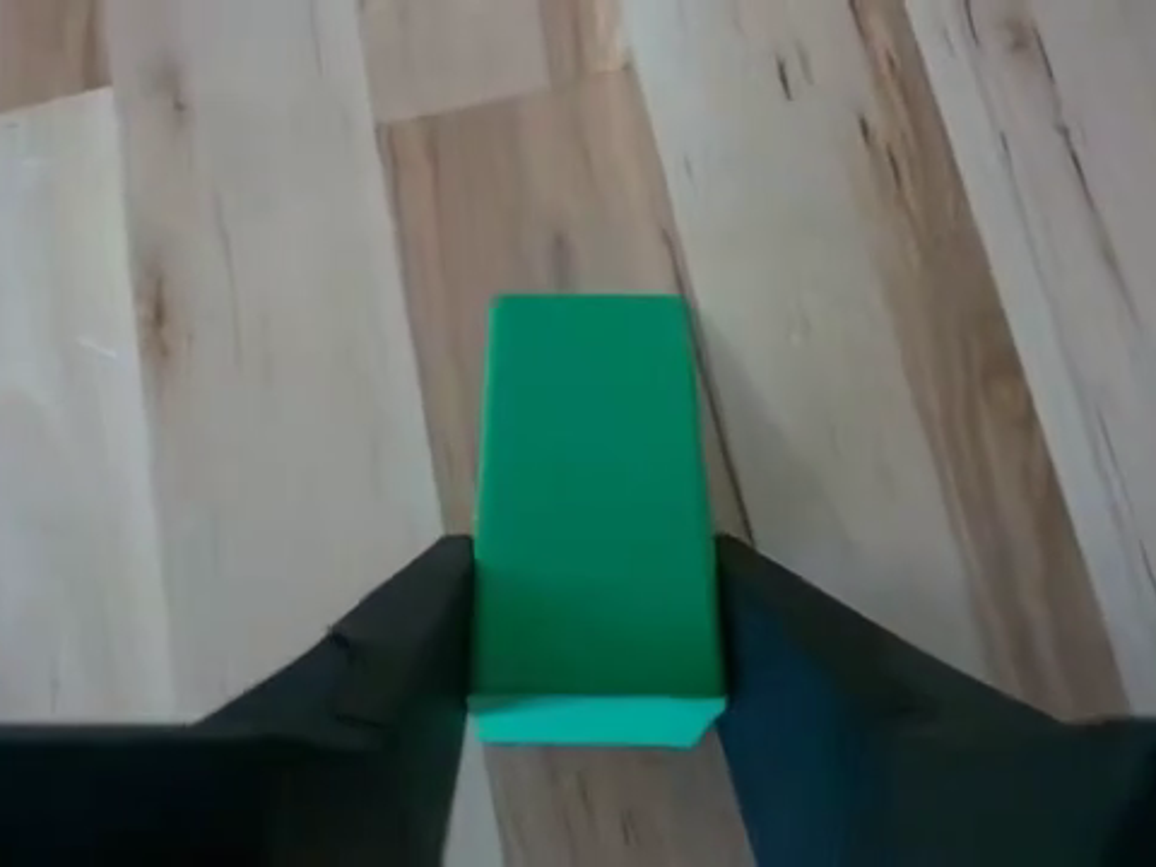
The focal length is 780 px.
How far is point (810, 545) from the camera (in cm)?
11.1
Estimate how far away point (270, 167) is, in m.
0.129
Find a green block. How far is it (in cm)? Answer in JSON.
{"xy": [596, 552], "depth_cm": 9.6}
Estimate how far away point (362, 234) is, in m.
0.125
